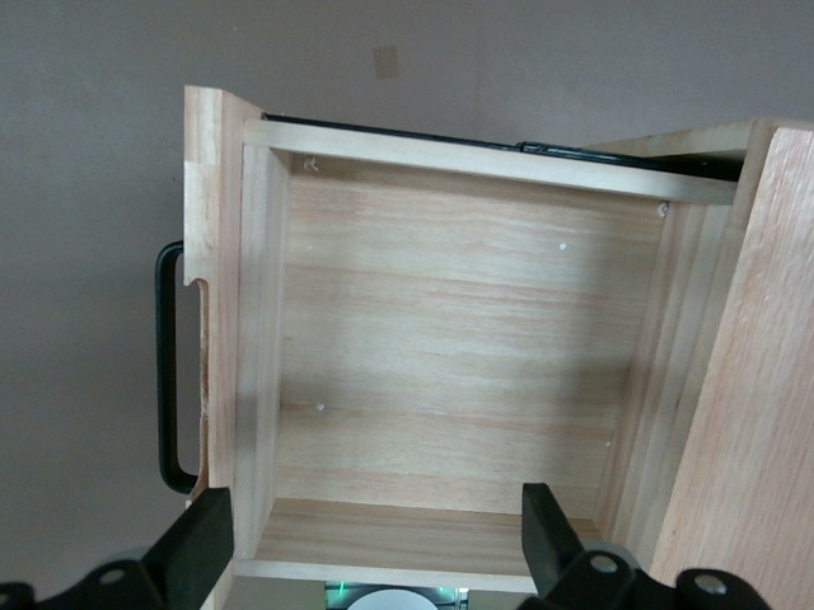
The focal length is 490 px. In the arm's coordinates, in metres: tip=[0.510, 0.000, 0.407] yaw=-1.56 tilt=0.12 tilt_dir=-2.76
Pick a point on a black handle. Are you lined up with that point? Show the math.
Black handle: at (176, 477)
Going straight down, the gripper lands at: (380, 310)
Gap right in the picture ≈ -0.134 m
Gap up in the picture ≈ -0.094 m
Picture right, in the arm's axes = (cos(yaw), sin(yaw)) = (cos(-1.56), sin(-1.56)) = (0.011, -1.000)
Picture up, in the arm's axes = (-sin(yaw), cos(yaw)) = (1.000, 0.011)
Move = gap right * picture right + gap up * picture up = -0.134 * (0.011, -1.000) + (-0.094) * (1.000, 0.011) = (-0.095, 0.133) m
New position = tip + move = (0.510, 0.000) + (-0.095, 0.133) = (0.415, 0.133) m
Distance to move = sqrt((-0.095)^2 + 0.133^2) = 0.163 m
Lined up (within 0.02 m)? 0.163 >= 0.02, so no
